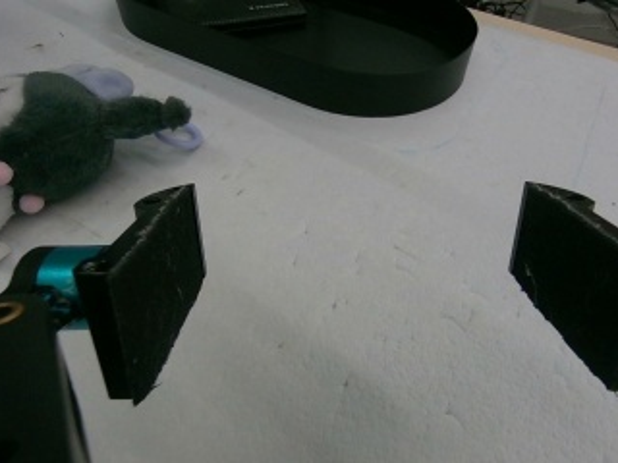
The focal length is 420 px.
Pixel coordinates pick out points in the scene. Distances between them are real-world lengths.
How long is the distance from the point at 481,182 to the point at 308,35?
0.629 feet

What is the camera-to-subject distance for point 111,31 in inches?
13.03

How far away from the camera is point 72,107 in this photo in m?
0.19

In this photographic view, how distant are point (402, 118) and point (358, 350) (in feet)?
0.52

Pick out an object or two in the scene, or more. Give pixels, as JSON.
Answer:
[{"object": "black oval tray", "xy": [379, 66]}]

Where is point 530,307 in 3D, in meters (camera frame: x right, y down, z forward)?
(0.094, 0.032, 0.175)

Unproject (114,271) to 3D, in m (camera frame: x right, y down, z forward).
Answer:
(-0.033, 0.007, 0.072)

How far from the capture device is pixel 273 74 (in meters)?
0.27

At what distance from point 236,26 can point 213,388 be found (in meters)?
0.27

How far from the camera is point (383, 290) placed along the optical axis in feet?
0.59

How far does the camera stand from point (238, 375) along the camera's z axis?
156mm

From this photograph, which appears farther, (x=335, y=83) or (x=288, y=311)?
(x=335, y=83)

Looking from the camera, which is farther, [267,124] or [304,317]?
[267,124]

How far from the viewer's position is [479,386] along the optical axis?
0.503 ft

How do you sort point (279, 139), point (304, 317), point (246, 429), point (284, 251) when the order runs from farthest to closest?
point (279, 139)
point (284, 251)
point (304, 317)
point (246, 429)

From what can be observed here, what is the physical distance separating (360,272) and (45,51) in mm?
290

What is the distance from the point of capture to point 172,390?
0.15m

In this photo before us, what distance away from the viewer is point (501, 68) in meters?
0.30
